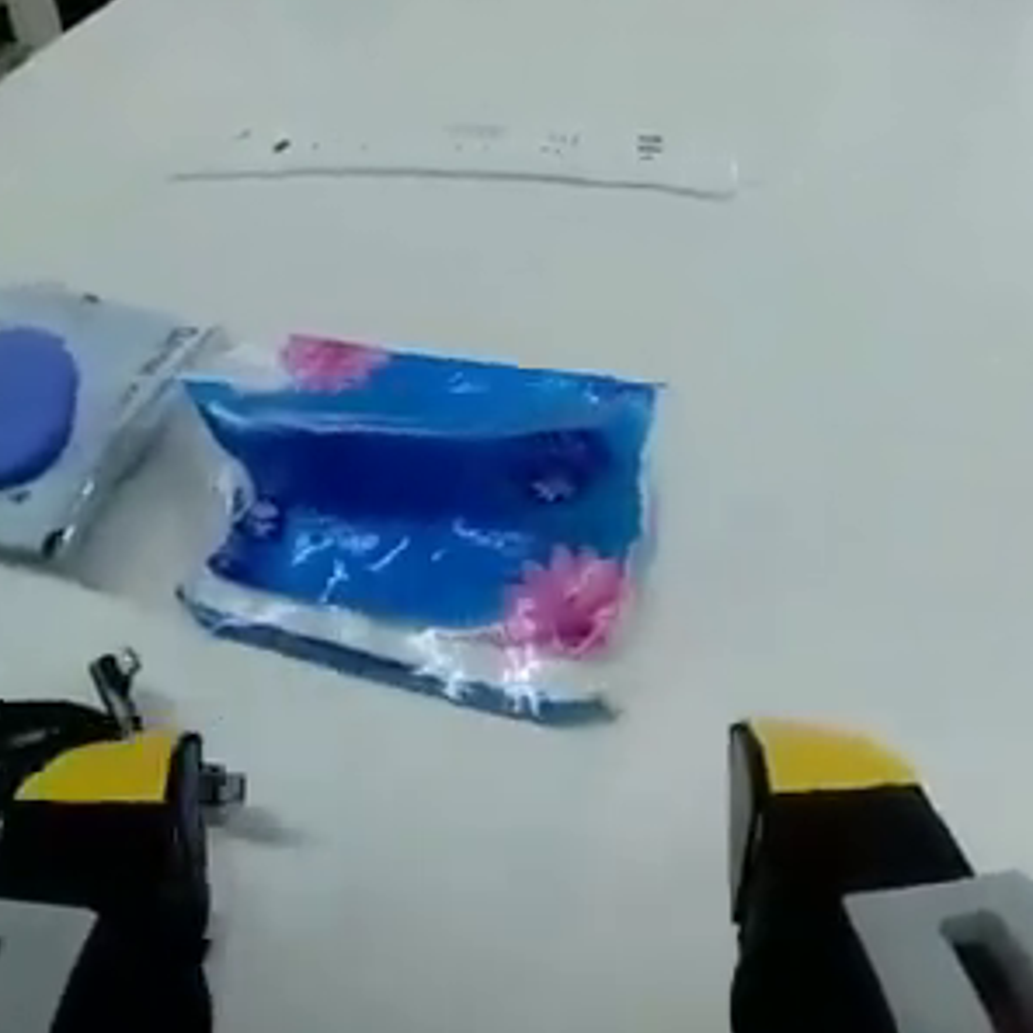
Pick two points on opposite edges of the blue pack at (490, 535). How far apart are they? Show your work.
Physical size ≈ 11.5 cm
Endpoints: (226, 501), (636, 555)
Size in pixels = √((636 − 226)² + (555 − 501)²) = 414 px
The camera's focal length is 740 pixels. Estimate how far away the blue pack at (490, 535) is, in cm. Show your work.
Distance = focal length × physical size / size in pixels = 740 × 11.5 / 414 = 20.6 cm
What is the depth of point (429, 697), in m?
0.178
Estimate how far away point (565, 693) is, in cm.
17.2
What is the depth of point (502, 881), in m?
0.146
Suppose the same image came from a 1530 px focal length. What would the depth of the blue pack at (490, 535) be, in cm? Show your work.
Distance = focal length × physical size / size in pixels = 1530 × 11.5 / 414 = 42.5 cm
